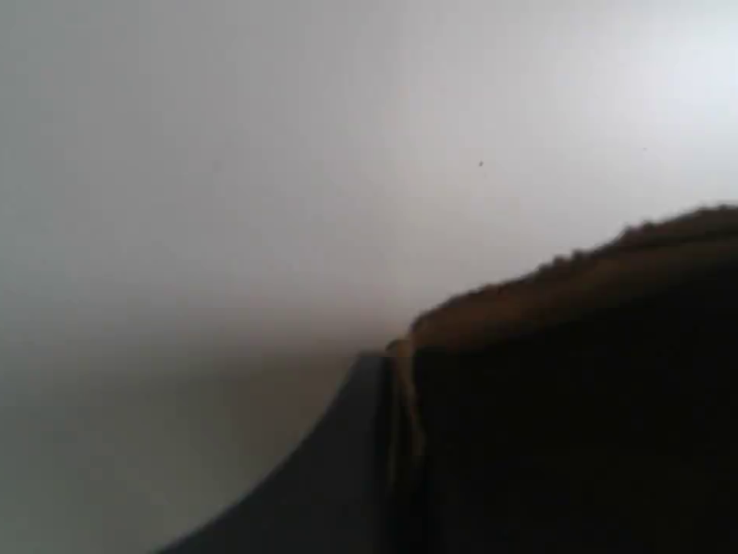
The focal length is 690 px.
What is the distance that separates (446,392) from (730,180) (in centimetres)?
34.0

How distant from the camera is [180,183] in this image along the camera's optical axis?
0.293 metres

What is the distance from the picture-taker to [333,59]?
0.987ft

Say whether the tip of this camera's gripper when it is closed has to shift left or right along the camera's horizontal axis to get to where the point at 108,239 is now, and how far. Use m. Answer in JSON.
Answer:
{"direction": "left", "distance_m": 0.112}

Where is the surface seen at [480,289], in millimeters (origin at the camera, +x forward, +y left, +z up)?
(342, -55, -6)

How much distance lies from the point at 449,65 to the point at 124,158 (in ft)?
0.491

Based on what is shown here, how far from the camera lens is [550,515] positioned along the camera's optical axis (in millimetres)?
71

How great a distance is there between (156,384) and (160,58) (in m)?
0.137

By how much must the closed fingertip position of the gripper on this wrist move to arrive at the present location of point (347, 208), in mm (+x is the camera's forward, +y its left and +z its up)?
(192, 15, 54)

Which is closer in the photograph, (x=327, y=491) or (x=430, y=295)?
(x=327, y=491)

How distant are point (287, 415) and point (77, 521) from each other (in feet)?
0.316

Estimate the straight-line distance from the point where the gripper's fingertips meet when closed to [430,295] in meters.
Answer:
0.214

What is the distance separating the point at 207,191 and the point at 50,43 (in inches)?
3.20

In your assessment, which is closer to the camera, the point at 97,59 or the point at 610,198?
the point at 97,59

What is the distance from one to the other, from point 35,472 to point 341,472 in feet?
0.860

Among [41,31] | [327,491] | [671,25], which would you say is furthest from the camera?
[671,25]

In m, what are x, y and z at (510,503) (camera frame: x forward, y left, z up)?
(0.073, -0.015, -0.023)

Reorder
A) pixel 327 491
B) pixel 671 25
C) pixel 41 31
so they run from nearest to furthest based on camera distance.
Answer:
pixel 327 491, pixel 41 31, pixel 671 25

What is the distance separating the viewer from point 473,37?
12.52 inches

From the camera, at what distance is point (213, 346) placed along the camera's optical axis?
0.309 metres

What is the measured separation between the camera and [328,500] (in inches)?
2.87

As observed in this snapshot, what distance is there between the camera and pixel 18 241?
0.914ft

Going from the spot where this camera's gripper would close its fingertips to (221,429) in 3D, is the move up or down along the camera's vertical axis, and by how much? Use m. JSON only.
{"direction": "down", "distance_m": 0.046}

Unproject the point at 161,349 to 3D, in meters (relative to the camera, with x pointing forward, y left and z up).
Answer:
(0.303, 0.089, -0.031)

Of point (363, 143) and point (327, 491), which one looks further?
point (363, 143)

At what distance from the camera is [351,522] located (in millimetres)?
68

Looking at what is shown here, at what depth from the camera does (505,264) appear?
1.128 feet
